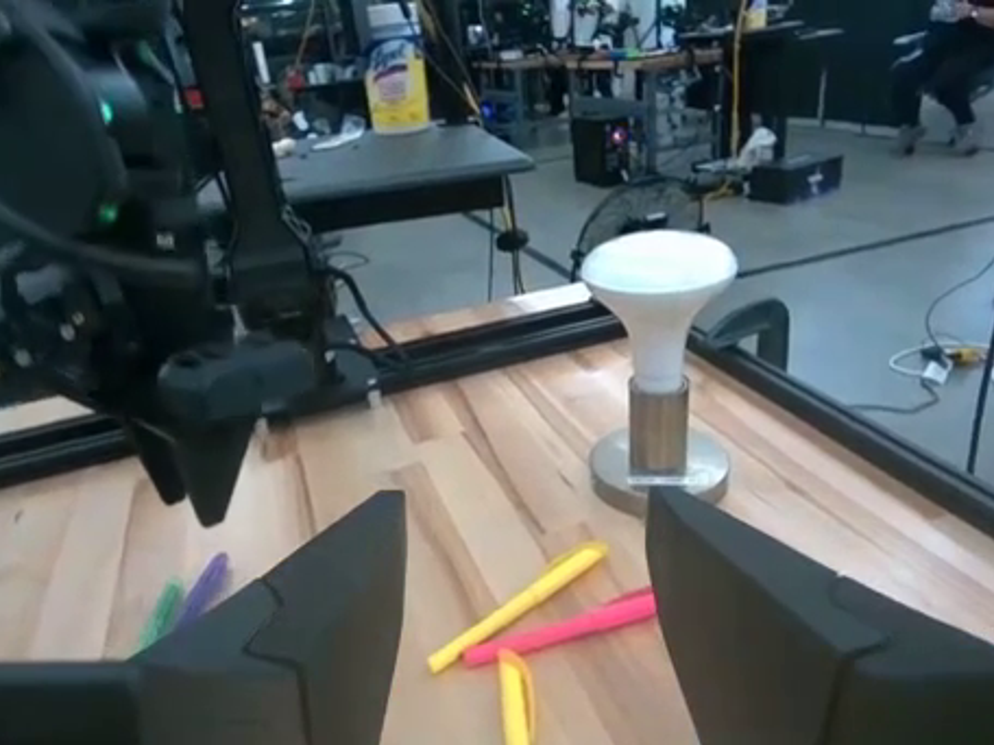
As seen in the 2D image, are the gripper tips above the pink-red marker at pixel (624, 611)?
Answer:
yes
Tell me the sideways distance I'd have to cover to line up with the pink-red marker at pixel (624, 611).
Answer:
7.9 cm to the right
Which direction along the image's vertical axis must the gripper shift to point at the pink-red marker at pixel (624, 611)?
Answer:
down
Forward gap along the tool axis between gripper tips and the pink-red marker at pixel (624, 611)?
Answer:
approximately 23.2 cm
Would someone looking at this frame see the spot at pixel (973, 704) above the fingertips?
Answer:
no
